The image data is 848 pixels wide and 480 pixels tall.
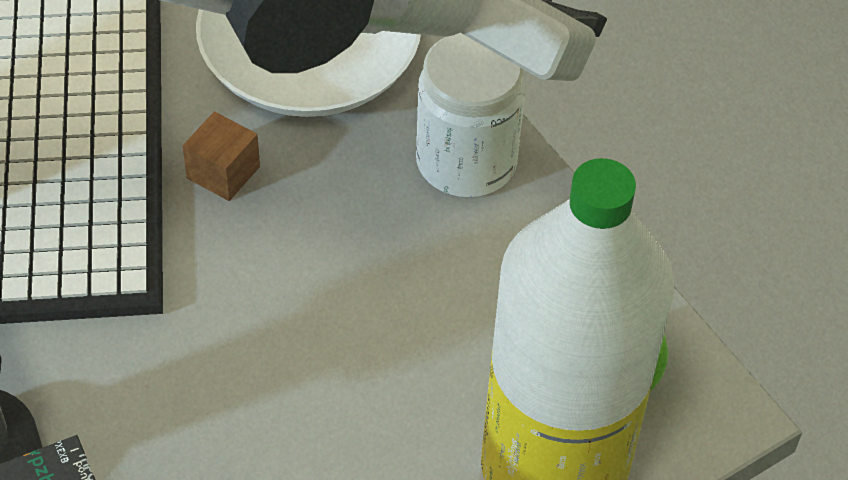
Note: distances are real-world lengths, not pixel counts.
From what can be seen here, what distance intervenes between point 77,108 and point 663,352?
0.443 metres

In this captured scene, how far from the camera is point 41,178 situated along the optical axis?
1.195m

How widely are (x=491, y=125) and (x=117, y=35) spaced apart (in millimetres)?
300

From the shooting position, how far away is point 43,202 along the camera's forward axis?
1.184m

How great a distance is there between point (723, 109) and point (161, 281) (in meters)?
1.327

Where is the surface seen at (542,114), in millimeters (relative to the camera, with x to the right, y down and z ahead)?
(156, -165, 2325)

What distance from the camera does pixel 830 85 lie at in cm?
236.7

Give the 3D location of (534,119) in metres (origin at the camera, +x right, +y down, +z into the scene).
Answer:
(0.145, -0.158, 2.319)

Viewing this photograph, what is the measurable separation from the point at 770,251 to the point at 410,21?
4.709 feet

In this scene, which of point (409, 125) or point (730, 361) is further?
point (409, 125)

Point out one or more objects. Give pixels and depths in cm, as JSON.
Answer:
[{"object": "block", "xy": [221, 156], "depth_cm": 118.5}, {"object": "bottle", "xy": [576, 336], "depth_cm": 86.7}]

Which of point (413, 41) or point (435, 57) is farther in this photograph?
point (413, 41)

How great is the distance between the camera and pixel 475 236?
1197 mm

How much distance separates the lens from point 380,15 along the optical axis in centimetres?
81.6

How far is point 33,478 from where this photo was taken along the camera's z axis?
0.859 meters

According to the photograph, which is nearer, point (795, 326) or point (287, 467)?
point (287, 467)

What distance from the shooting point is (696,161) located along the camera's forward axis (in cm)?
228.5

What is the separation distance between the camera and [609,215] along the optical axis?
0.828 metres
